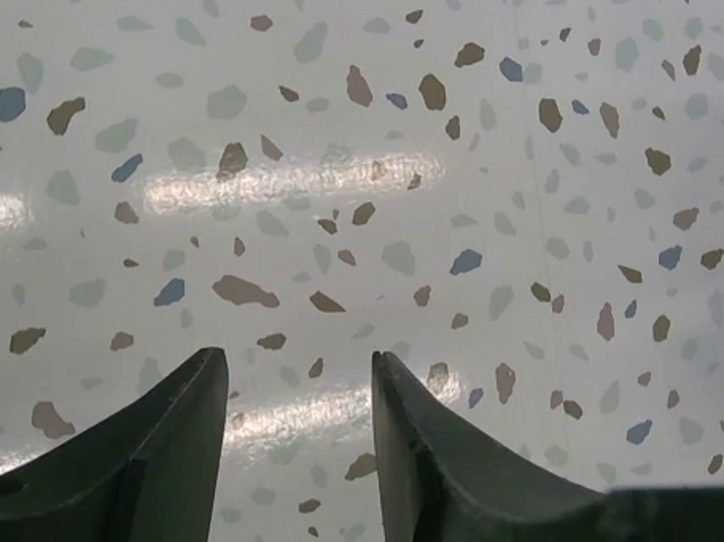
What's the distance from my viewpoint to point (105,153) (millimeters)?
About 263 millimeters.

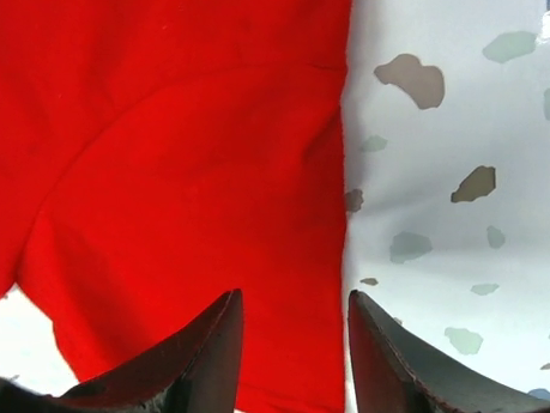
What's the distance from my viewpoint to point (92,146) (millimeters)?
About 175 millimeters.

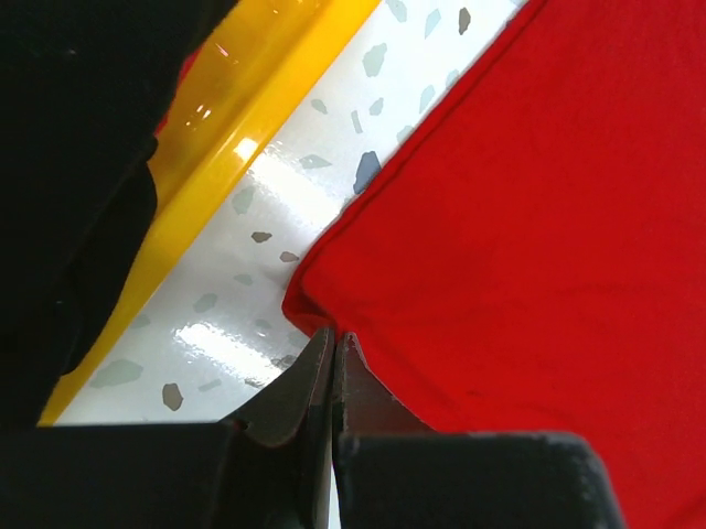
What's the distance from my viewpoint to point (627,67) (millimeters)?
About 242 millimeters.

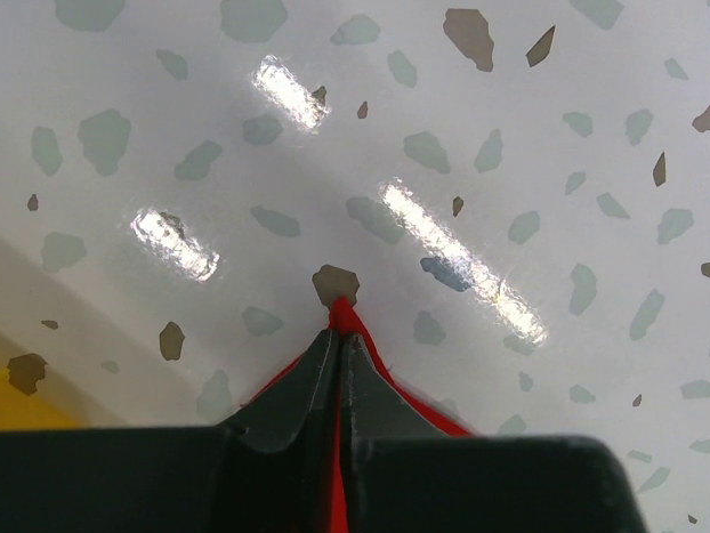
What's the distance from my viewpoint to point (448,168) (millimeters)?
About 142 millimeters.

